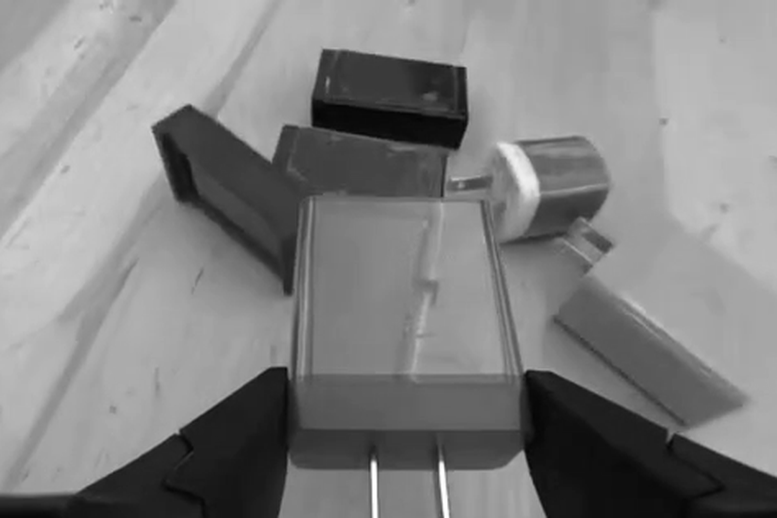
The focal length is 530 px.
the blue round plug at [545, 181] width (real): 40 millimeters
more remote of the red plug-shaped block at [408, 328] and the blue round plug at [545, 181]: the blue round plug
